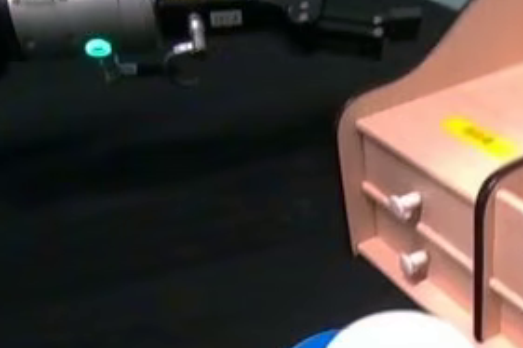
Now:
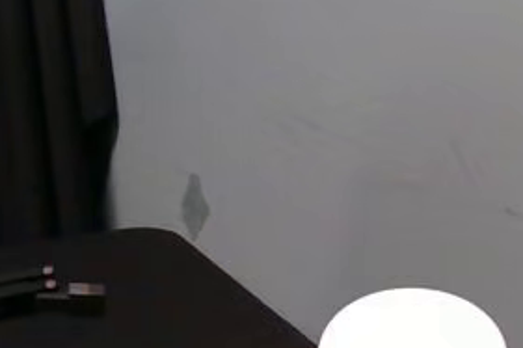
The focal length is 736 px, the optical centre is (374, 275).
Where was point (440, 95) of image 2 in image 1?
out of view
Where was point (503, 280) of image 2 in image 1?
out of view
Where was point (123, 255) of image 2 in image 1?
out of view
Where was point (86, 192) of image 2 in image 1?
out of view
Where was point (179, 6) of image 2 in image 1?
out of view
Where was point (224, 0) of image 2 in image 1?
out of view
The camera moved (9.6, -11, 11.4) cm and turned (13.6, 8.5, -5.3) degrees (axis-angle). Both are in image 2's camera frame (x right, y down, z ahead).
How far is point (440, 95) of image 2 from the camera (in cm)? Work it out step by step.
In image 1: out of view, so can't triangulate
Depth: about 46.7 cm
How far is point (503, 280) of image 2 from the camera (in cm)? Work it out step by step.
In image 1: out of view, so can't triangulate
Depth: about 45.2 cm
